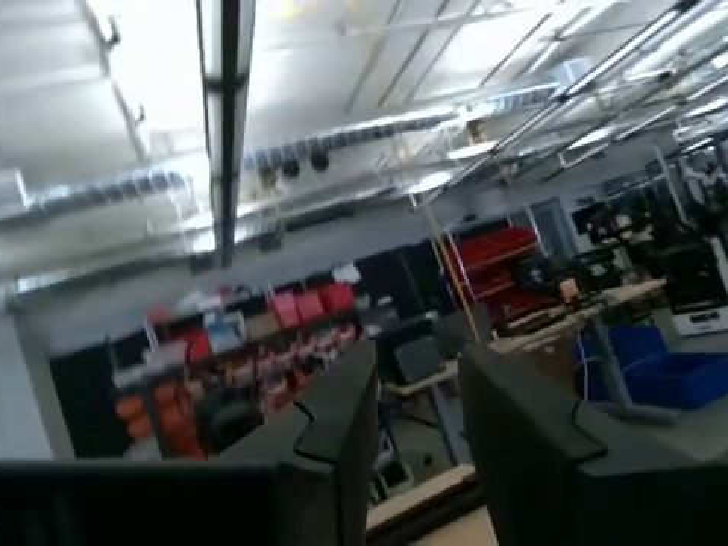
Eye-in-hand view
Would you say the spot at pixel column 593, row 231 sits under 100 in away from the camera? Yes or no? No
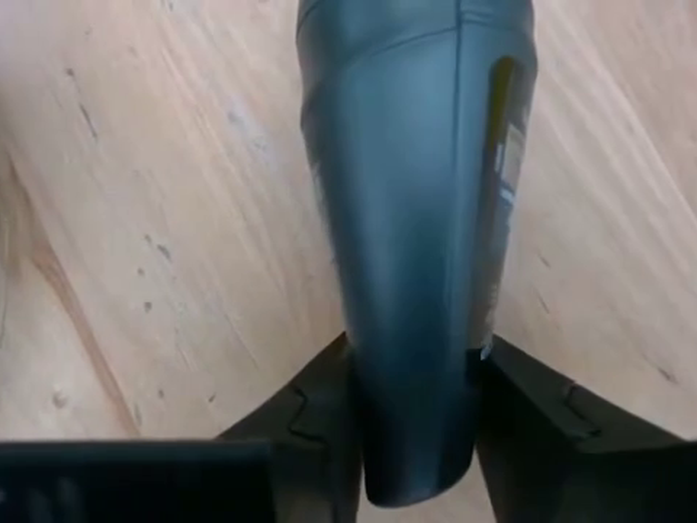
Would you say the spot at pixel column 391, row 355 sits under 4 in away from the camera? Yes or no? Yes
